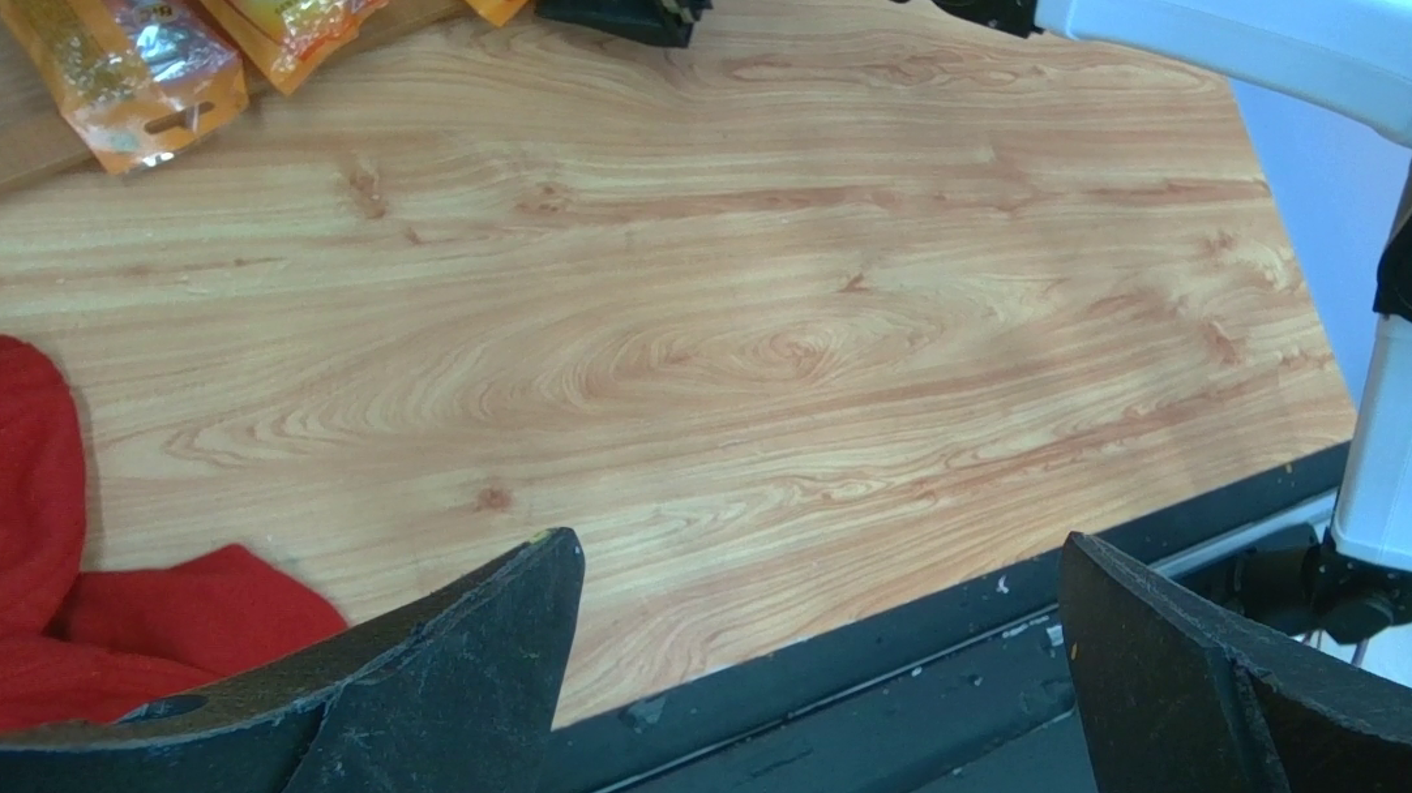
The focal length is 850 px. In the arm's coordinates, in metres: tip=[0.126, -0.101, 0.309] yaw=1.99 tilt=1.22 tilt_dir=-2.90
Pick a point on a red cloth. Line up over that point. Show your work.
Red cloth: pixel (102, 642)
Where the gripper would land: (543, 649)
Gap right in the image: about -0.167 m
Gap up in the image: about -0.007 m
Image right, in the arm's axes = (cos(yaw), sin(yaw)) = (cos(1.99), sin(1.99)) = (-0.407, 0.913)
Image up, in the arm's axes = (-sin(yaw), cos(yaw)) = (-0.913, -0.407)
Move = gap right * image right + gap up * image up = -0.167 * (-0.407, 0.913) + (-0.007) * (-0.913, -0.407) = (0.074, -0.150) m
Goal = tip + move = (0.126, -0.101) + (0.074, -0.150) = (0.200, -0.251) m
Distance to move = sqrt(0.074^2 + (-0.150)^2) = 0.167 m
Already lined up (within 0.02 m)? 0.167 >= 0.02, so no
